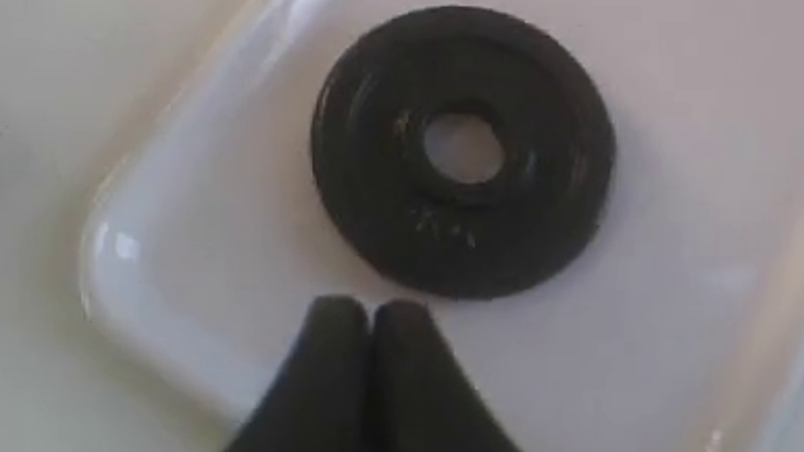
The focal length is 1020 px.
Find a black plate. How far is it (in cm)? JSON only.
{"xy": [465, 151], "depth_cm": 31.8}
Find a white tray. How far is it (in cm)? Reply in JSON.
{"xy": [746, 44], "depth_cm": 34.2}
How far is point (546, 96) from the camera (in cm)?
31.6
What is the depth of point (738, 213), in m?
0.318
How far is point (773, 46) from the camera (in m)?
0.343
